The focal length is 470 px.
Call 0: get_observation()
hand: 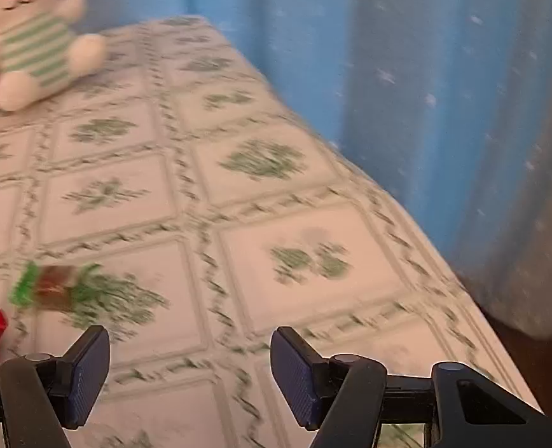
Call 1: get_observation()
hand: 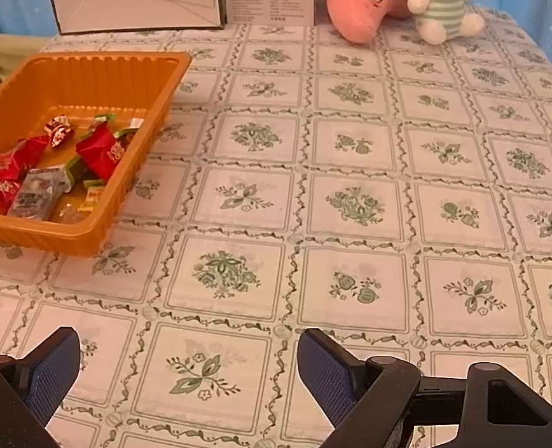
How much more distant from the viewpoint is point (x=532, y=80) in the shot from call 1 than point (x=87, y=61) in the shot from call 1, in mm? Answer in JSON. {"result_mm": 92}
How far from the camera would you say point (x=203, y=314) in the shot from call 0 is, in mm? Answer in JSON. {"result_mm": 217}
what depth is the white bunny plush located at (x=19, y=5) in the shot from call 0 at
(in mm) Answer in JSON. {"result_mm": 336}
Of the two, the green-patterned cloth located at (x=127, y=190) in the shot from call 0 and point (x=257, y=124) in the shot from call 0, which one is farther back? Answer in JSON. {"result": "point (x=257, y=124) in the shot from call 0"}
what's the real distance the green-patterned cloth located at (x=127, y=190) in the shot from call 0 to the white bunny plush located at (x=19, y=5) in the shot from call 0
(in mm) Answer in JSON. {"result_mm": 216}
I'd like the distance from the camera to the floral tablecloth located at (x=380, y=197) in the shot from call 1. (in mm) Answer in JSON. {"result_mm": 430}
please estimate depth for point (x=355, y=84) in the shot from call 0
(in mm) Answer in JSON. {"result_mm": 719}
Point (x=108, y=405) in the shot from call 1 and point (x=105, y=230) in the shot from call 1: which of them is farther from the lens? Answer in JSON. {"result": "point (x=105, y=230) in the shot from call 1"}
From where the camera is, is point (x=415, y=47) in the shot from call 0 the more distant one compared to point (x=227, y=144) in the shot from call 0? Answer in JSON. {"result": true}
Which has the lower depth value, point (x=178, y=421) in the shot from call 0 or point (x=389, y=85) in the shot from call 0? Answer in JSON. {"result": "point (x=178, y=421) in the shot from call 0"}
